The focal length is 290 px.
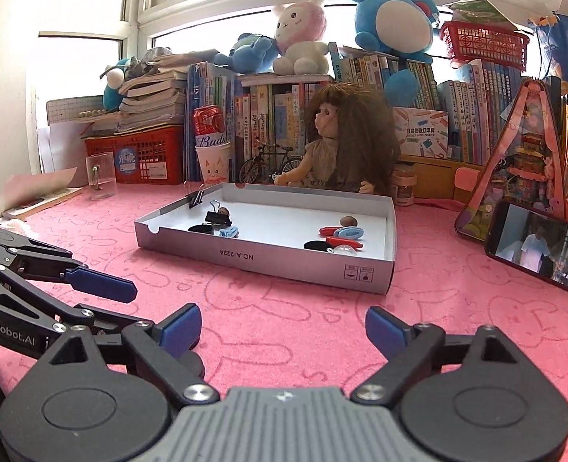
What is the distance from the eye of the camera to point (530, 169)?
294mm

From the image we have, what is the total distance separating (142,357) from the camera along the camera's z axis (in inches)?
2.61

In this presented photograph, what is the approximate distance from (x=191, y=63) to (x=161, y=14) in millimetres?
421

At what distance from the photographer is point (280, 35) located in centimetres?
63.8

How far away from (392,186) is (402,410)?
51.5 centimetres

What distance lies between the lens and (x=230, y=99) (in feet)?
2.115

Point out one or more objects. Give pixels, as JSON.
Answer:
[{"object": "dark phone", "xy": [544, 248]}]

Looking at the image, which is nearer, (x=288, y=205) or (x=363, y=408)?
(x=363, y=408)

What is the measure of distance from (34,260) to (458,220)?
492mm

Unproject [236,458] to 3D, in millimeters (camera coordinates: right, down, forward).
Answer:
(-8, 37, 37)

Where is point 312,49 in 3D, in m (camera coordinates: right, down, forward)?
(0.065, -0.424, 0.598)

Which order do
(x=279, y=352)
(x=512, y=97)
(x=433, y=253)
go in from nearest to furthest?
(x=279, y=352)
(x=433, y=253)
(x=512, y=97)

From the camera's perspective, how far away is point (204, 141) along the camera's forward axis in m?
0.595

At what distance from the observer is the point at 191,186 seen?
671 mm

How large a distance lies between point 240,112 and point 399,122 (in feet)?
1.182

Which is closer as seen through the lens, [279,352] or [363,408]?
[363,408]

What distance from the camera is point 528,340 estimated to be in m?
0.177

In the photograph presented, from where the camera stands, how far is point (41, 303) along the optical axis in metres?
0.109
